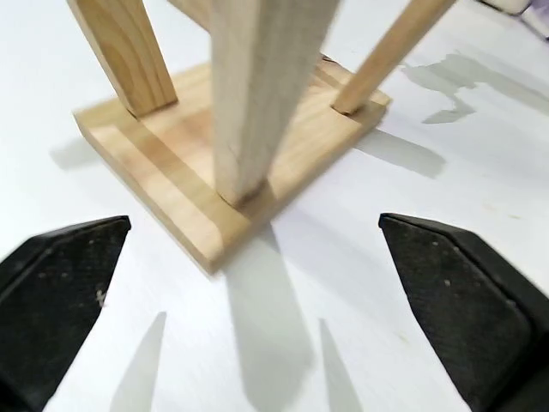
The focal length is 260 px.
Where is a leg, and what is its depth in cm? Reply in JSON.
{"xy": [420, 16], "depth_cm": 16.4}
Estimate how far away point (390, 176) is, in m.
0.23
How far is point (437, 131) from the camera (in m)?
0.27
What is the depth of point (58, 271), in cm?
6.5
